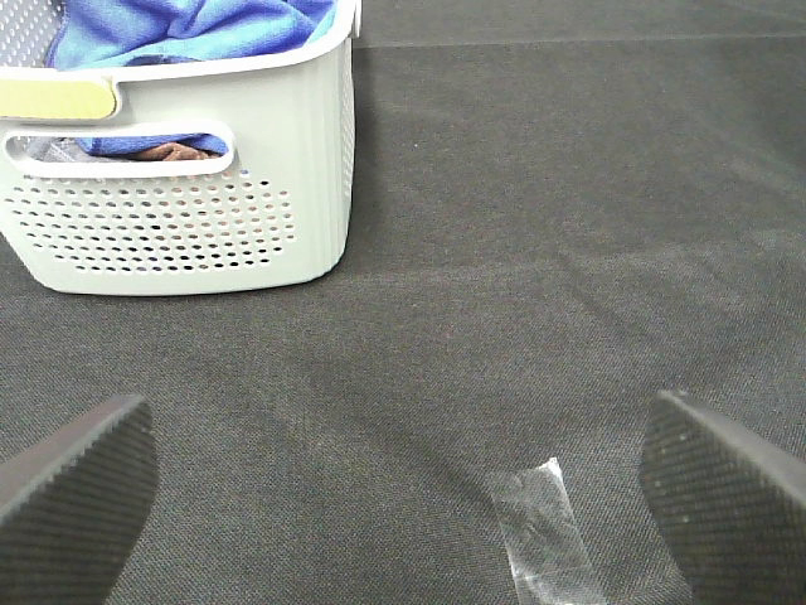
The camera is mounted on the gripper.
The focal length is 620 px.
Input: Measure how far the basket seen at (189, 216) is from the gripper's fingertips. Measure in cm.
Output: approx. 30.9cm
